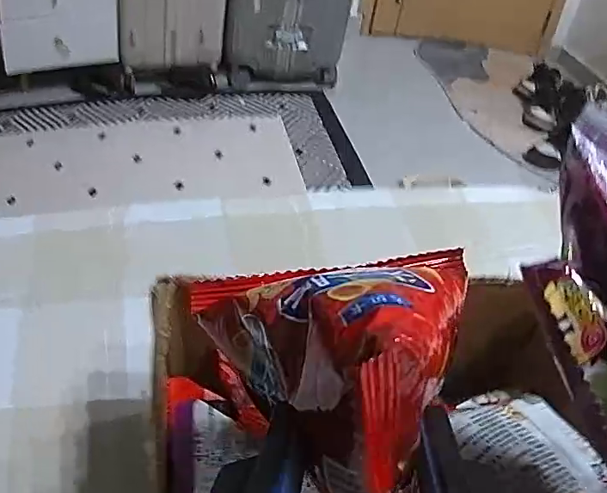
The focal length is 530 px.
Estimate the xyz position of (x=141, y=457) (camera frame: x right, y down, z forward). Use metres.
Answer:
(-0.103, 0.127, 0.299)

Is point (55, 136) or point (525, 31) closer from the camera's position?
point (55, 136)

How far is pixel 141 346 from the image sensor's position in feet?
1.19

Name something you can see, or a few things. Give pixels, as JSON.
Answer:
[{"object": "cardboard box", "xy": [170, 381]}]

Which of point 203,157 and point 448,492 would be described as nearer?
point 448,492

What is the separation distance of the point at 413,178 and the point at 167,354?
1355 millimetres

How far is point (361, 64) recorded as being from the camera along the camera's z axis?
2.12 m

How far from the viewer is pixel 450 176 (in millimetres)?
1557

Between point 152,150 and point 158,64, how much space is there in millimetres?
404

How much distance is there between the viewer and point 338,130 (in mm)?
1673

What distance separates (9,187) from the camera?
130.8 cm

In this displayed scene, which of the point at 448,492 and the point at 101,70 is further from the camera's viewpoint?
the point at 101,70

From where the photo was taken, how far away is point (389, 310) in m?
0.10

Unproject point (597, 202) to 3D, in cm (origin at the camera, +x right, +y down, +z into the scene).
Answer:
(8.7, -1.5, 14.0)

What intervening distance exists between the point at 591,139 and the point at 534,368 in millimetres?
174

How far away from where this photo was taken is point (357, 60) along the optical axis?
7.026ft

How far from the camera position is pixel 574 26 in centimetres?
260.7

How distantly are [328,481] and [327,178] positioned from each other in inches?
54.48
